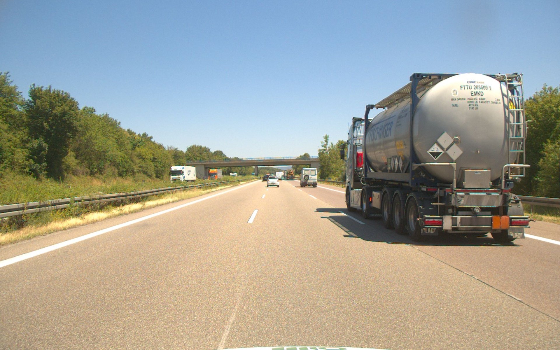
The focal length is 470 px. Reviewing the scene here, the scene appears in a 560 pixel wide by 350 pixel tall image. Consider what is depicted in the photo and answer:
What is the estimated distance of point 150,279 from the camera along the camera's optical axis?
23.2 ft

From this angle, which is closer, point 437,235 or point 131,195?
point 437,235

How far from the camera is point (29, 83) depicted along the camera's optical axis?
59.8 m

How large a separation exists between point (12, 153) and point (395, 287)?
59.3 meters

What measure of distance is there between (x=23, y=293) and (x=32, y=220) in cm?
856

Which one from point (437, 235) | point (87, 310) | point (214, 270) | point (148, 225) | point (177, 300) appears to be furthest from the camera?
point (148, 225)

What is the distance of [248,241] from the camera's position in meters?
11.1

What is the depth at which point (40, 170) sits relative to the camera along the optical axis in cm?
5959

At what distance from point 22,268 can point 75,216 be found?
30.5 ft

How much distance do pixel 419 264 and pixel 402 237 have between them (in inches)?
152

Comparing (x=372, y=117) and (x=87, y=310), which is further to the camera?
(x=372, y=117)

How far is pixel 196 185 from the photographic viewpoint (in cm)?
4343

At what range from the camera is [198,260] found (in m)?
8.77

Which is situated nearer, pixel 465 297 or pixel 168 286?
pixel 465 297

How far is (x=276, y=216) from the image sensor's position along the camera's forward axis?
1845cm

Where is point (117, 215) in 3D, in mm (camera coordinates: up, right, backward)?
(-1650, -6661, -18768)

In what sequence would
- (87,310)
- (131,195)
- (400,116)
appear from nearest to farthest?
(87,310) < (400,116) < (131,195)

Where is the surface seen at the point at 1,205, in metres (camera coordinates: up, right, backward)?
(-0.85, -7.66, -12.74)

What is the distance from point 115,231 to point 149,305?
8.50m

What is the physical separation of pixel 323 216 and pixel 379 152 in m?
4.16

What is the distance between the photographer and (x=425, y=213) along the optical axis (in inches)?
422

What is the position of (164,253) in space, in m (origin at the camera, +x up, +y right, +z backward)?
(-1.57, -2.42, -9.51)

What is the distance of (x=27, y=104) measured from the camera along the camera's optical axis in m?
62.7
